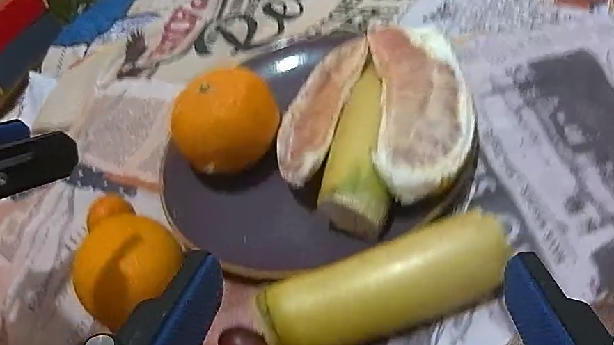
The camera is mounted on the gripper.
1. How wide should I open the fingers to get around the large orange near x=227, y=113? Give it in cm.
6.3 cm
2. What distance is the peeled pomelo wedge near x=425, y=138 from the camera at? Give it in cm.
20.4 cm
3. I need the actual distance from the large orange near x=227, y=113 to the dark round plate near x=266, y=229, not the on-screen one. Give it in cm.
6.6 cm
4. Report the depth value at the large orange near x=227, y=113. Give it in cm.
22.4 cm
